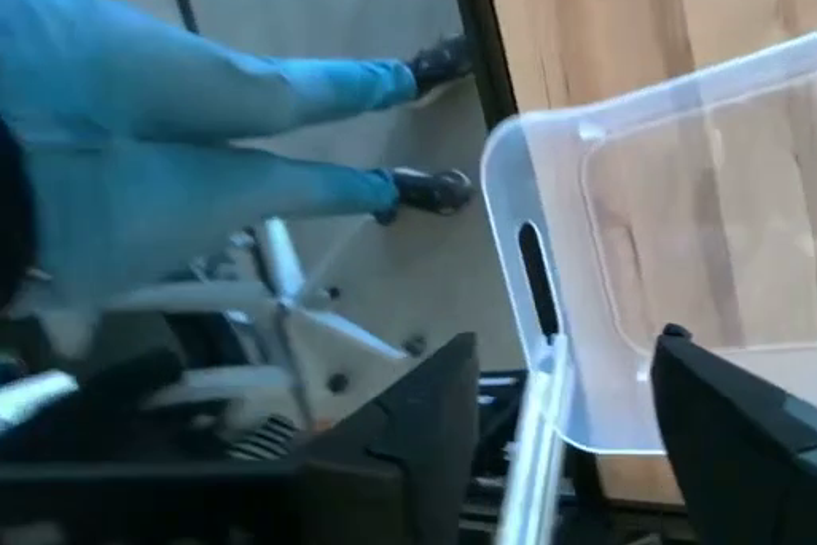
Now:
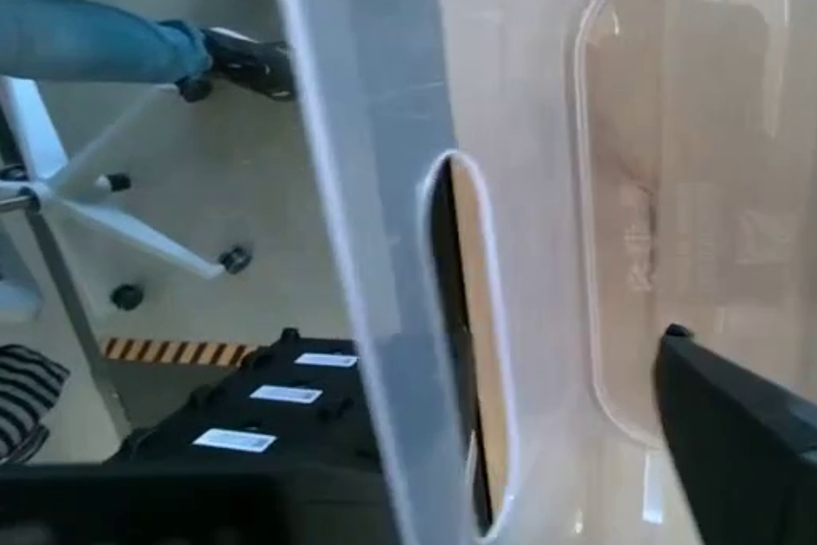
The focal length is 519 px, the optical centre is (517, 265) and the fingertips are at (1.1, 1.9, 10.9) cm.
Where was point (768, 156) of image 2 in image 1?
[683, 215]
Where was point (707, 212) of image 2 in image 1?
[660, 236]
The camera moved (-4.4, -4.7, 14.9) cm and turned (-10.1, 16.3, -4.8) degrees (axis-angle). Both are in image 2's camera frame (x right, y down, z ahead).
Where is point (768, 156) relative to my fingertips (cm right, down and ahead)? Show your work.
In image 1: (683, 215)
Lens distortion: small
Without the rotation = (683, 215) rotated by (10.1, -16.3, 4.8) degrees = (540, 132)
Parallax in x = 540 - 768 = -228 px
Pixels from centre = 540 - 517 = 23 px
Depth = (focal length · move right - pixels from centre · move ahead) / parallax = (519 · (-4.4) - 23 · 14.9) / (-228) = (-2283.6 - 342.7) / (-228) = -2626.3 / (-228) = 11.5 cm
Right of the camera = (x - centre x) · depth / focal length = (768 - 517) · 11.5 / 519 = 5.6 cm
Down from the camera = (y - centre y) · depth / focal length = (156 - 265) · 11.5 / 519 = -2.4 cm
Offset = (right, down, depth) - fingertips = (5.6, -2.4, 11.5) - (1.1, 1.9, 10.9) = (4.5, -4.3, 0.6) cm
Between the fingers? no
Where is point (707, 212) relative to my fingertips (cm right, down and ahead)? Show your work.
In image 1: (660, 236)
Lens distortion: small
Without the rotation = (660, 236) rotated by (10.1, -16.3, 4.8) degrees = (516, 151)
Parallax in x = 516 - 707 = -191 px
Pixels from centre = 516 - 517 = -1 px
Depth = (focal length · move right - pixels from centre · move ahead) / parallax = (519 · (-4.4) - (-1) · 14.9) / (-191) = (-2283.6 - (-14.9)) / (-191) = -2268.7 / (-191) = 11.9 cm
Right of the camera = (x - centre x) · depth / focal length = (707 - 517) · 11.9 / 519 = 4.4 cm
Down from the camera = (y - centre y) · depth / focal length = (212 - 265) · 11.9 / 519 = -1.2 cm
Offset = (right, down, depth) - fingertips = (4.4, -1.2, 11.9) - (1.1, 1.9, 10.9) = (3.3, -3.1, 1.0) cm
Between the fingers? no
